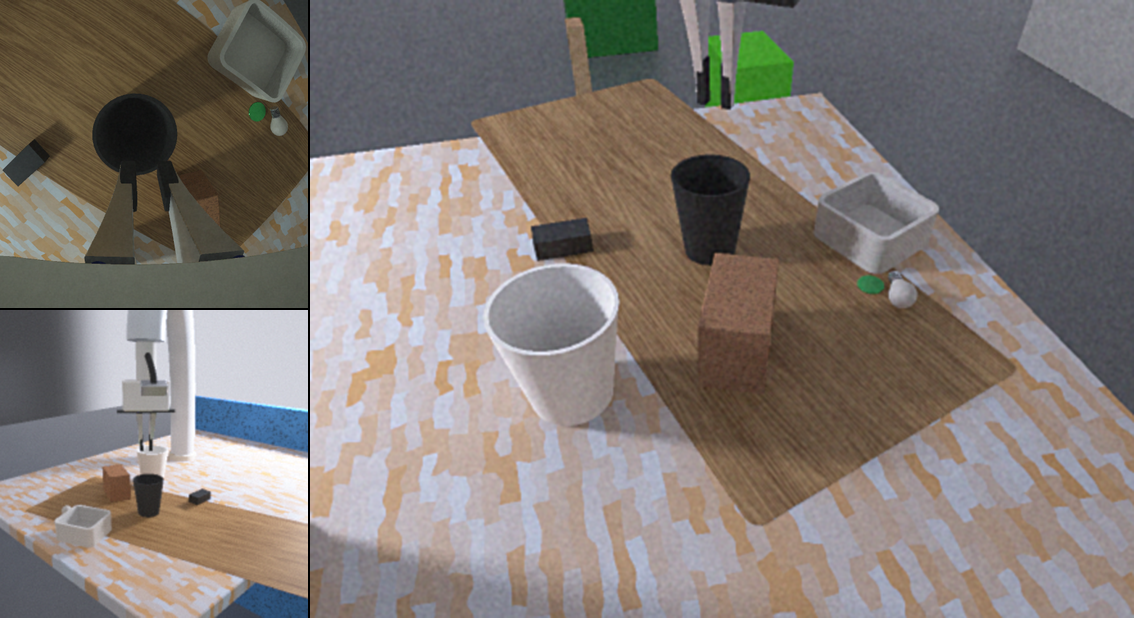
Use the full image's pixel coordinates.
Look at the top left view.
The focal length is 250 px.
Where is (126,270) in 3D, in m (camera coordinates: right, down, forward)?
(-0.005, 0.024, 0.047)

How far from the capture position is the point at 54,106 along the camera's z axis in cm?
27.1

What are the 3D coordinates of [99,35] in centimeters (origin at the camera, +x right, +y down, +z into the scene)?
(-5.8, -13.2, 25.0)

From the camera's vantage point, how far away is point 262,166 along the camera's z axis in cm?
32.8

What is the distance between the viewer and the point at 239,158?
0.319 meters

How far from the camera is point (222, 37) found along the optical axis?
9.65 inches

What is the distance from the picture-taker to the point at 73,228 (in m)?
0.332

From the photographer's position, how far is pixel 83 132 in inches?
11.25

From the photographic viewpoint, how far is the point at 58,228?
0.329m

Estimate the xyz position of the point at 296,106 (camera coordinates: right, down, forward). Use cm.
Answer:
(19.8, -6.4, 30.3)

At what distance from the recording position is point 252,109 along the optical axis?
29.6 cm

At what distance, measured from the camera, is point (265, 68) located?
27.8cm
